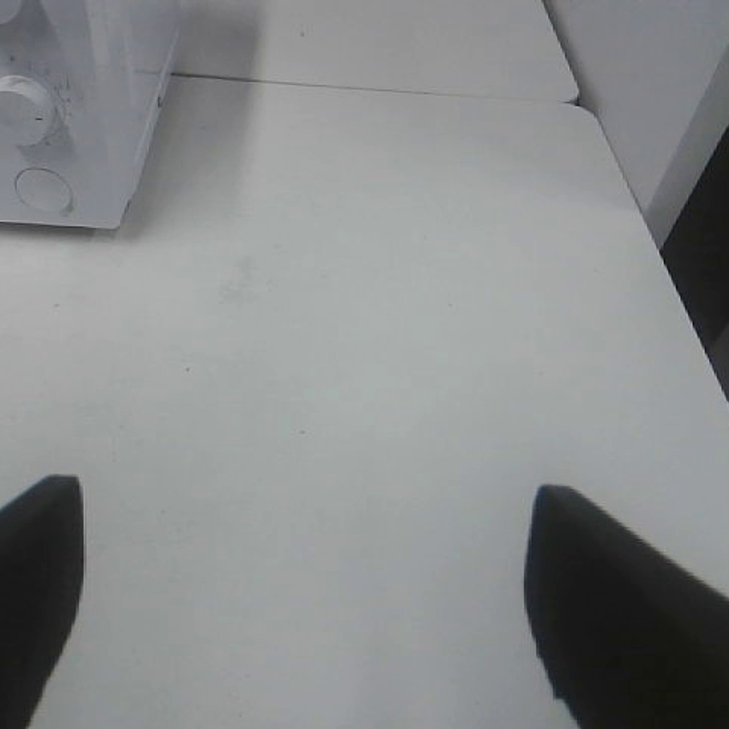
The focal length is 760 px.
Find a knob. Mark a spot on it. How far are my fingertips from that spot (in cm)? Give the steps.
Where the fingertips would meet: at (315, 533), depth ≈ 12.0 cm
Knob: at (18, 105), depth ≈ 43.7 cm
Forward = object depth - fingertip depth = 43.7 - 12.0 = 31.7 cm
Right of the fingertips ≈ -16.9 cm
Down from the fingertips ≈ -16.3 cm
Distance = sqrt(forward^2 + right^2 + down^2) = sqrt(31.7^2 + (-16.9)^2 + (-16.3)^2) = 39.4 cm
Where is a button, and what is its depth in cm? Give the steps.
Pixel: (43, 189)
Edges: (17, 191), (72, 191)
Size in the image = 72 - 17 = 55 px
True size ≈ 3.6 cm
Distance = focal length * true size / size in the image = 760 * 3.6 / 55 = 49.7 cm
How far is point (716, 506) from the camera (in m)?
0.417
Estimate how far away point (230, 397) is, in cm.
44.7
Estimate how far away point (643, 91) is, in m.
0.610
